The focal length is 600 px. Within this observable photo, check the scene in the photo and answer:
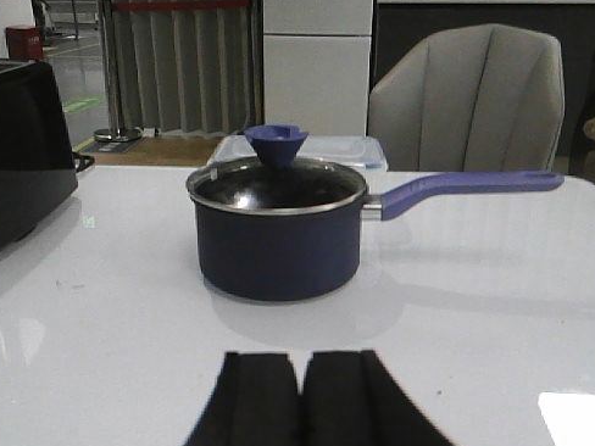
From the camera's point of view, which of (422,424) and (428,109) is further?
(428,109)

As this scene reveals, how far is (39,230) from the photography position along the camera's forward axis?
744mm

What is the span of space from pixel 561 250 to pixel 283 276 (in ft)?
0.999

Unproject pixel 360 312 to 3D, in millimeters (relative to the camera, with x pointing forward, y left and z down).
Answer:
(518, -55, 78)

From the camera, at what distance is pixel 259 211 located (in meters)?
0.509

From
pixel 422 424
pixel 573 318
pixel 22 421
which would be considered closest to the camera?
pixel 422 424

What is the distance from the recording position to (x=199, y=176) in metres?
0.582

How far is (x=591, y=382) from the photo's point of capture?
1.366 feet

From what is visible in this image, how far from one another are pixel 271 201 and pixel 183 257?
0.495 ft

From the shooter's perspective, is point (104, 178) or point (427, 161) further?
point (427, 161)

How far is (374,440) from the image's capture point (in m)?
0.089

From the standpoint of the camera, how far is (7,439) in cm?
38.7

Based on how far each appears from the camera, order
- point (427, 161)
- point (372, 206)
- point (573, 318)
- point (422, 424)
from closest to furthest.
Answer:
point (422, 424) → point (573, 318) → point (372, 206) → point (427, 161)

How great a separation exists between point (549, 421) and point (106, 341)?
340 millimetres

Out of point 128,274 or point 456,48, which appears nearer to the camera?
point 128,274

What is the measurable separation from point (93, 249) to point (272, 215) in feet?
0.921

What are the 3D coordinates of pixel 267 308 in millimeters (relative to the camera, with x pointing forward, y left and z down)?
(531, 27, 77)

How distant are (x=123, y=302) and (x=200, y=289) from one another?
7.2 cm

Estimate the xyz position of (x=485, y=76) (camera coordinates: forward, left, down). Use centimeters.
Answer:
(146.2, -45.7, -35.6)

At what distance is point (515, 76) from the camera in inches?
54.32

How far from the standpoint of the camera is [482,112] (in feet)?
4.785

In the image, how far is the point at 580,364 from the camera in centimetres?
43.6

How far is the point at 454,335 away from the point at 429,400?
0.291 feet
